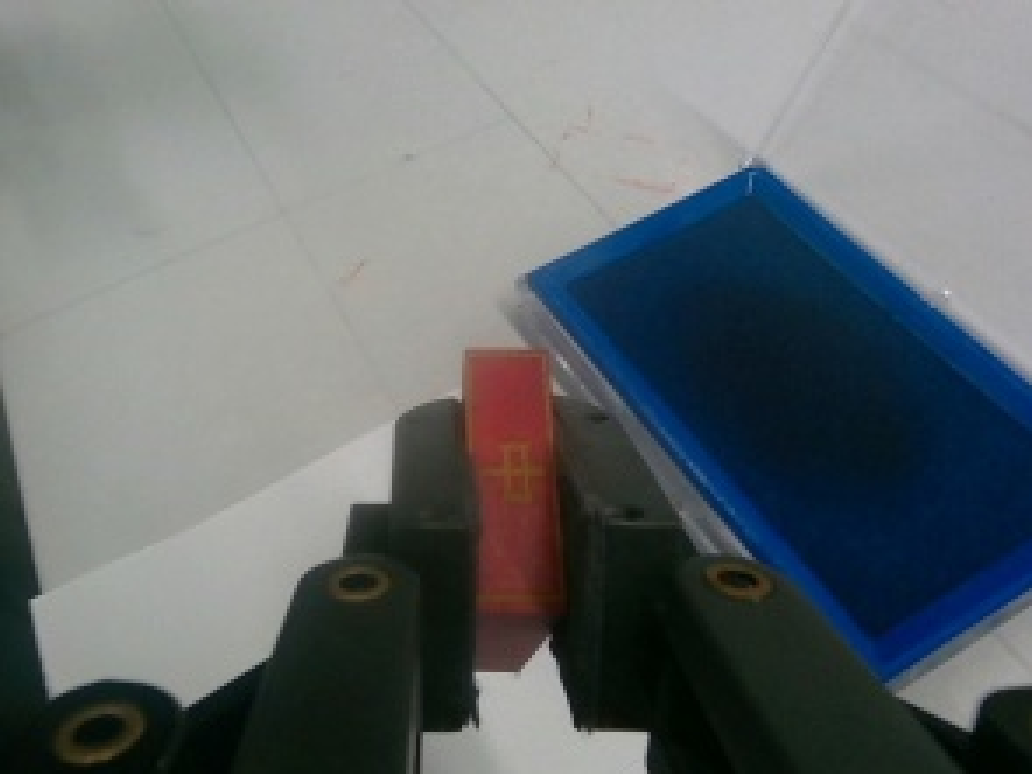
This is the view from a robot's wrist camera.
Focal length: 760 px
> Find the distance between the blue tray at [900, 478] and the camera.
From the viewpoint of this photo, the blue tray at [900, 478] is 17.5 cm away.
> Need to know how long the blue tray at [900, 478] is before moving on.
The longest side of the blue tray at [900, 478] is approximately 13.2 cm.
